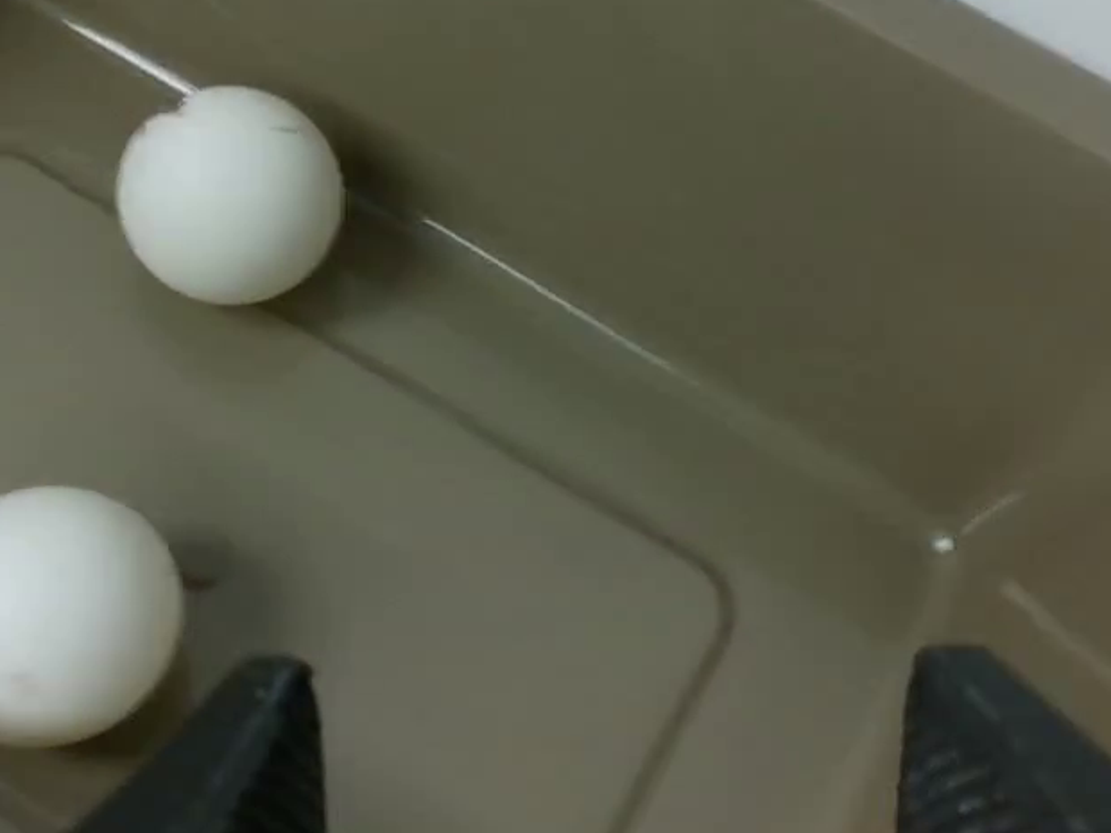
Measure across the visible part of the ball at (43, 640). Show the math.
Actual size ≈ 3.9 cm
Opposite edges: (43, 488), (43, 746)
Size in the image = 746 - 488 = 258 px
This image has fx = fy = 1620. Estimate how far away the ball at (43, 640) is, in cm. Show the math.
Depth = focal length * actual size / size in the image = 1620 * 3.9 / 258 = 24.5 cm
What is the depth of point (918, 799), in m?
0.112
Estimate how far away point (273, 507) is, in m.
0.295
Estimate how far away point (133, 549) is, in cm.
25.2
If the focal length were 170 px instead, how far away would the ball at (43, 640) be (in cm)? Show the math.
Depth = focal length * actual size / size in the image = 170 * 3.9 / 258 = 2.6 cm
